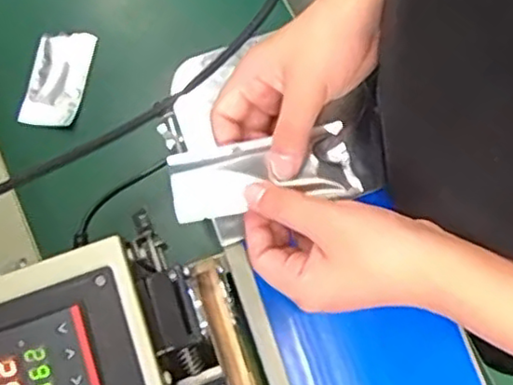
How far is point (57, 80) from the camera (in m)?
0.710
